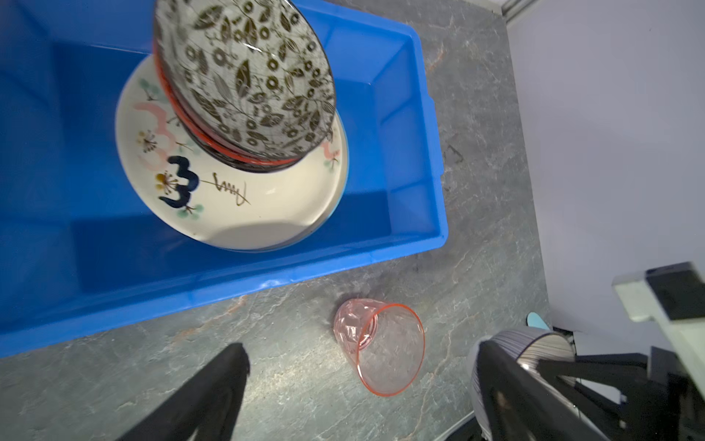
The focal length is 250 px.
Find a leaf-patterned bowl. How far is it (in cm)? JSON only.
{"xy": [246, 66], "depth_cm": 20.6}
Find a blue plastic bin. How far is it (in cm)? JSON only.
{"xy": [99, 268], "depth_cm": 22.2}
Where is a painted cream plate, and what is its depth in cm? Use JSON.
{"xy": [233, 208], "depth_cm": 24.6}
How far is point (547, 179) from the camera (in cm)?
53.3
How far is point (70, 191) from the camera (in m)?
0.218
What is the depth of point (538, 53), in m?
0.528
